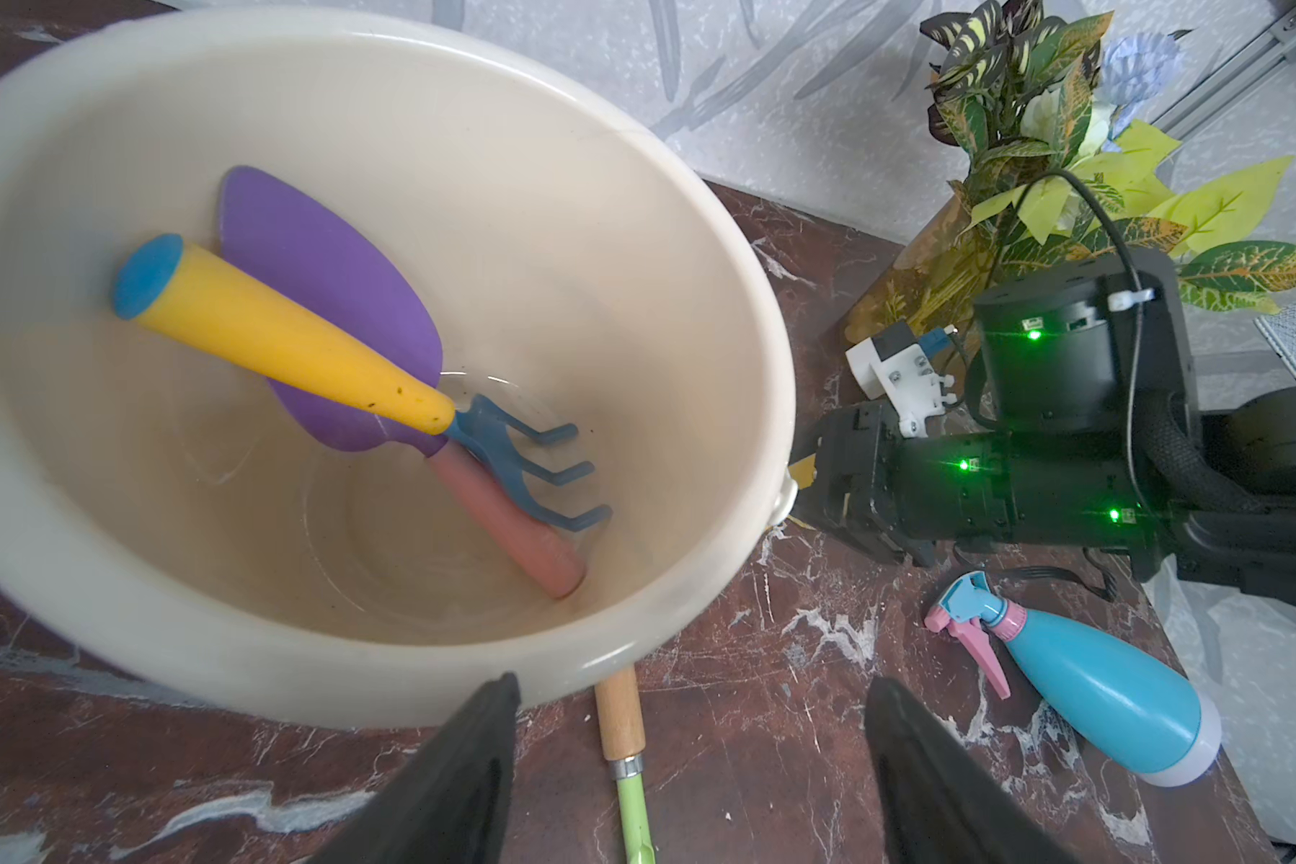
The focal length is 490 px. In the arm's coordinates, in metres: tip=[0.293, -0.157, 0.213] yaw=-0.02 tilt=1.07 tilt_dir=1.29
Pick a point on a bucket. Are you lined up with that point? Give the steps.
Bucket: pixel (209, 598)
Going straight down, the gripper lands at: (520, 728)
Error right in the image: about -0.087 m
Error up in the image: about 0.015 m
Image right, in the arm's axes = (cos(yaw), sin(yaw)) = (cos(-0.02), sin(-0.02)) = (1.000, -0.020)
Image up, in the arm's axes = (-sin(yaw), cos(yaw)) = (0.020, 1.000)
Move = error right * image right + error up * image up = -0.087 * (1.000, -0.020) + 0.015 * (0.020, 1.000) = (-0.087, 0.017) m
Target = tip + move = (0.293, -0.157) + (-0.087, 0.017) = (0.206, -0.140) m
Length of the move = sqrt((-0.087)^2 + 0.017^2) = 0.089 m
Lined up (within 0.02 m)? 0.089 >= 0.02, so no
